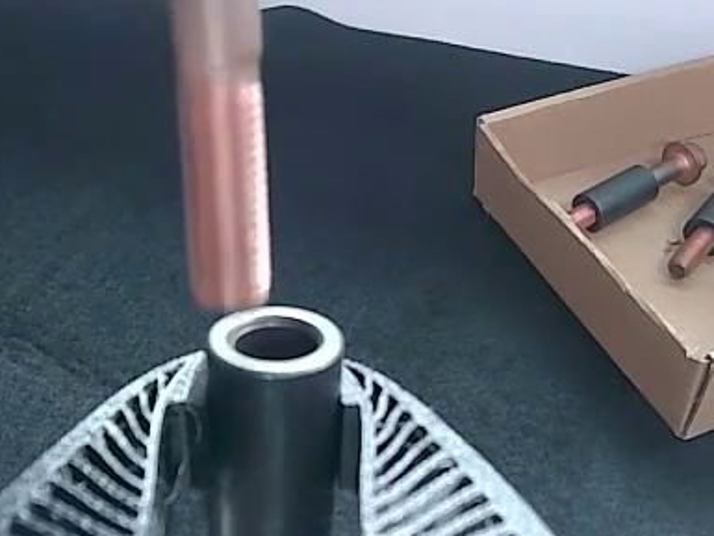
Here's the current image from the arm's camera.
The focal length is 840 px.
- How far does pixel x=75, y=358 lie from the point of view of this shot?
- I'd say 12.9 in.
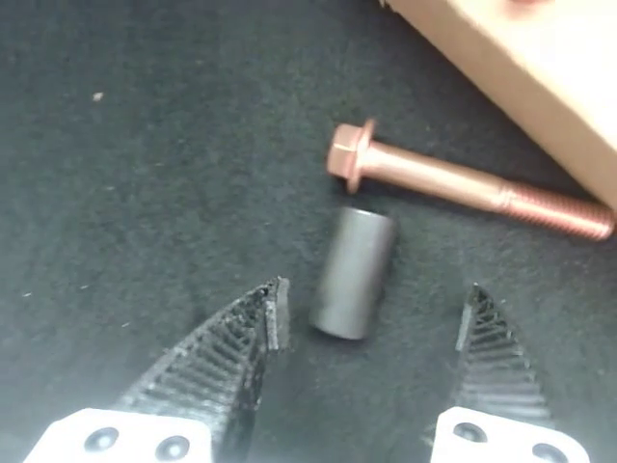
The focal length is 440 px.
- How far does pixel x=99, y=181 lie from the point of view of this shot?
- I'd say 5.9 in.
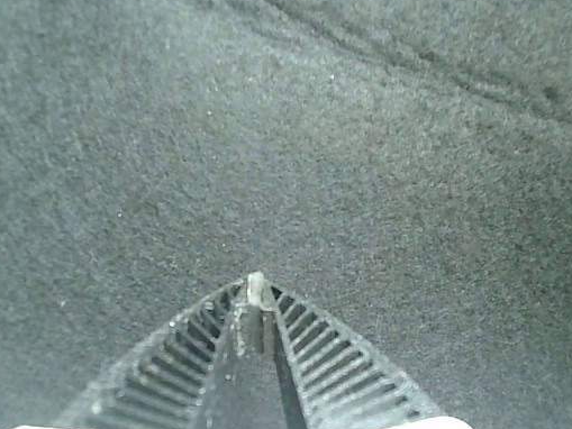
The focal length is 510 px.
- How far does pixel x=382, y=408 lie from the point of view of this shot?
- I'd say 3.4 in.
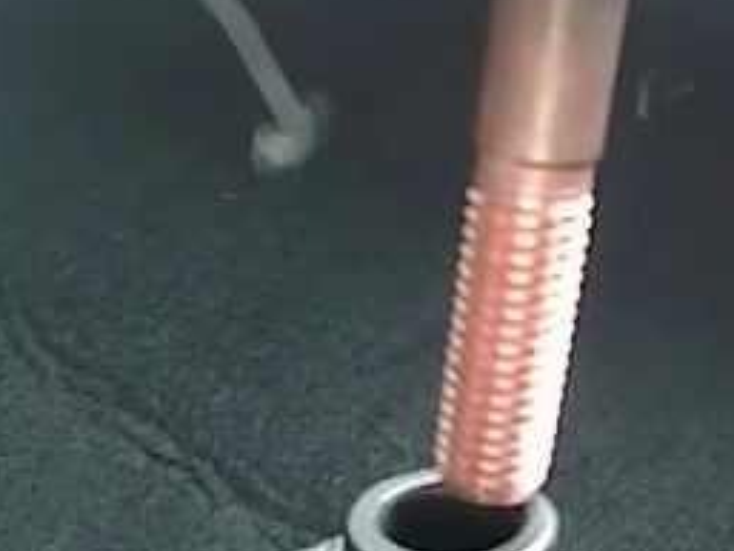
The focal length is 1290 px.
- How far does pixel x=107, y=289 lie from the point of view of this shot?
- I'd say 15.9 in.
